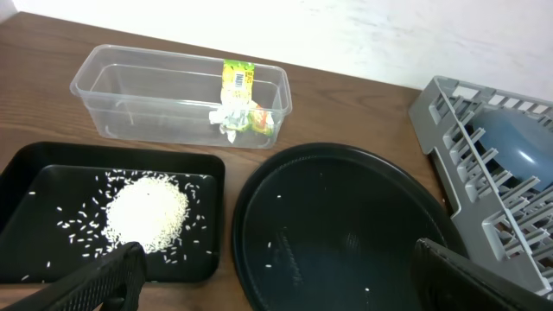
Q: What lateral offset separates the shallow black tray at x=331, y=204 from the gripper's fingertips? Give it in millimetres.
A: Approximately 86mm to the right.
Q: How much does the wrist need to advance for the fingertips to be even with the shallow black tray at x=331, y=204? Give it in millimetres.
A: Approx. 305mm.
